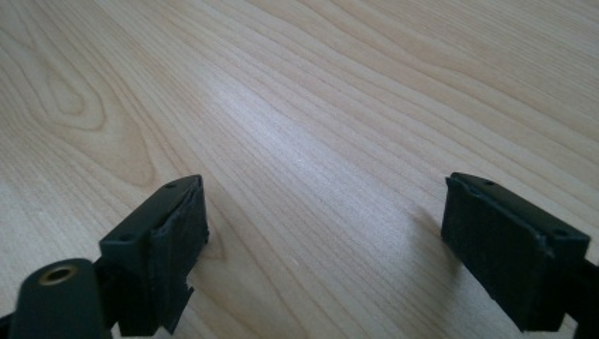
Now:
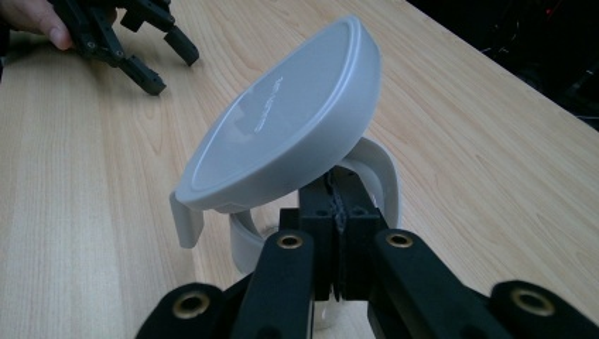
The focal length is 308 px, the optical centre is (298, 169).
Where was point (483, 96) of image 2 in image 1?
out of view
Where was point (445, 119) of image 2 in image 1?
out of view
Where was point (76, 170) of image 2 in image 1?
out of view
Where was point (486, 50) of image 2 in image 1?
out of view
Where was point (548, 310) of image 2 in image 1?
on the gripper
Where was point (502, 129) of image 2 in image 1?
out of view
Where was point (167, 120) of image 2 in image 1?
out of view
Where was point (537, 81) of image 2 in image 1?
out of view
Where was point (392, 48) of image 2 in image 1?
out of view
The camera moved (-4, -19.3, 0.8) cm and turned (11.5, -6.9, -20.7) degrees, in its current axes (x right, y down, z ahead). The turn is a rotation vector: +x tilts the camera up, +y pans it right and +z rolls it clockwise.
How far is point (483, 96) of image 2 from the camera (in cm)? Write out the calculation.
In image 1: out of view, so can't triangulate
Depth by eye ≈ 38.9 cm
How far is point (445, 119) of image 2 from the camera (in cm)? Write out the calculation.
In image 1: out of view, so can't triangulate
Depth by eye ≈ 35.0 cm
